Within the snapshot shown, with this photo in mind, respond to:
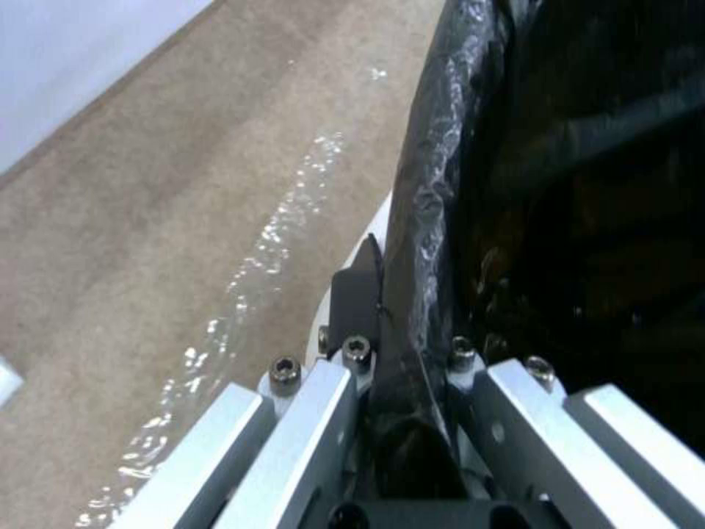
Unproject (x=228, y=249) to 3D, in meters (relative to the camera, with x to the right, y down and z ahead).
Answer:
(-0.147, -0.013, 0.424)

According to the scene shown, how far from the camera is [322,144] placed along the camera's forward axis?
20.01 inches

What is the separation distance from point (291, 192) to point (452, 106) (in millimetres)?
376

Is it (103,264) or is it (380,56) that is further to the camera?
(380,56)

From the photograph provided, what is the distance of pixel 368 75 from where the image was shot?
0.573 metres

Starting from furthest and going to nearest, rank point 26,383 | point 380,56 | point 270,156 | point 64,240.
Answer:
point 380,56 → point 270,156 → point 64,240 → point 26,383

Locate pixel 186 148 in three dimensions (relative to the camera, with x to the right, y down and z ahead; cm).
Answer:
(-20.9, -10.9, 45.0)

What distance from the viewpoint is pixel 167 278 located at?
15.51 inches

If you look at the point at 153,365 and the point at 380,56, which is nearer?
the point at 153,365

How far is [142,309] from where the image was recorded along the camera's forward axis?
37.7cm

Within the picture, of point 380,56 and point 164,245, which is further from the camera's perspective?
point 380,56

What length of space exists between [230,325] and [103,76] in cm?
26.0

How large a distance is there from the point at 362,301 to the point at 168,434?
0.320m

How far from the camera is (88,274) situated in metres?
0.373

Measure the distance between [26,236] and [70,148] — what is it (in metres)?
0.089

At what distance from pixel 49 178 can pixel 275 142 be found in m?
0.256

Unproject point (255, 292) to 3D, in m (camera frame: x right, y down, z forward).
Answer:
(-0.111, 0.024, 0.415)

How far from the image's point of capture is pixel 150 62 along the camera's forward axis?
1.519 ft

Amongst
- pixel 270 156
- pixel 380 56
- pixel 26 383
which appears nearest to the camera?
pixel 26 383

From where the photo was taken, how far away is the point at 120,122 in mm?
436

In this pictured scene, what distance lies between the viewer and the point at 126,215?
403 mm

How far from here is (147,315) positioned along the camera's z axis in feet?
1.235

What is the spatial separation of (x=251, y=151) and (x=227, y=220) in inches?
3.30
